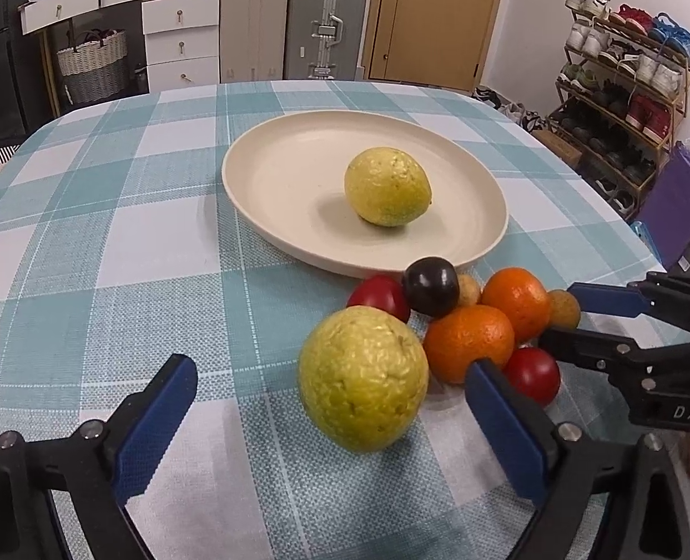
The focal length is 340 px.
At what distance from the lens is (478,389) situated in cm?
10.1

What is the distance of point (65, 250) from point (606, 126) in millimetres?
2296

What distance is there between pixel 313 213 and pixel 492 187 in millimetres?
160

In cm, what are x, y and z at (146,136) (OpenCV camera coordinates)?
(-23.0, -16.5, 32.3)

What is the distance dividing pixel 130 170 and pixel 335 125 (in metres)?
0.22

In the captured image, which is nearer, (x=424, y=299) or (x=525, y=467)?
(x=525, y=467)

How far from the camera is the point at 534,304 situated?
0.570 feet

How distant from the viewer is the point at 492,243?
217 millimetres

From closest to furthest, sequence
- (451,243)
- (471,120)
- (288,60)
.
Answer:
(451,243)
(471,120)
(288,60)

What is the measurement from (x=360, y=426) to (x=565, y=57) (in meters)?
2.73

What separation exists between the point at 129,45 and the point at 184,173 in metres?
1.90

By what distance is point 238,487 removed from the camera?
0.13 metres

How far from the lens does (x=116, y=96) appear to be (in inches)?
53.60

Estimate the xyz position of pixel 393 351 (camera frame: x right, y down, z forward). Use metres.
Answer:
(0.019, 0.027, 0.127)

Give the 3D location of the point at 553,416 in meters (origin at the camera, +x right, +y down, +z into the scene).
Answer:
(0.129, 0.085, 0.170)

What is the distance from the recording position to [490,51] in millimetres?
2312

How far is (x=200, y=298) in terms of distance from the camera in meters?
0.20

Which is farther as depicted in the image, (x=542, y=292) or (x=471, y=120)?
(x=471, y=120)

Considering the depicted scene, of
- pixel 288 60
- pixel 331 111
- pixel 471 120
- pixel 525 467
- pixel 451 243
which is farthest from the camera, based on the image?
pixel 288 60

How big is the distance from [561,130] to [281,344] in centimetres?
216.1

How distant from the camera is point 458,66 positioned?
7.836 feet

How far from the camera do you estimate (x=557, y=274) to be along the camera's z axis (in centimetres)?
25.8

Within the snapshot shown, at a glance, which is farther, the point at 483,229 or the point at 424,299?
the point at 483,229
